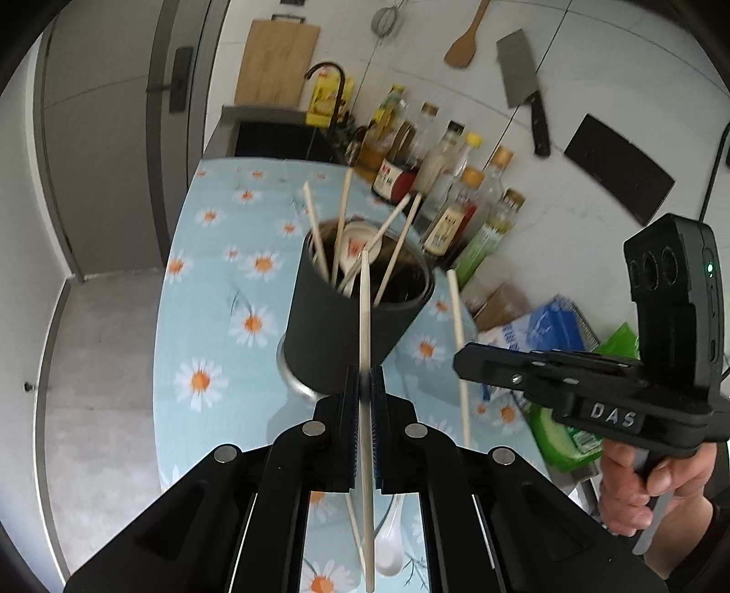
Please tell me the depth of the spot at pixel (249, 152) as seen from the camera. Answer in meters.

About 0.881 meters.

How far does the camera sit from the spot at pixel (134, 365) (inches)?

About 37.1 inches.

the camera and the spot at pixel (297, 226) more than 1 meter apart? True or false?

False.

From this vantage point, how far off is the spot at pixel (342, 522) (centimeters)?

About 21.2 centimeters.

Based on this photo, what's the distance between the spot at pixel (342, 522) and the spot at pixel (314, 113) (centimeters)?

About 118.4 centimeters.

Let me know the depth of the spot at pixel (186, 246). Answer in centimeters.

About 36.5 centimeters.

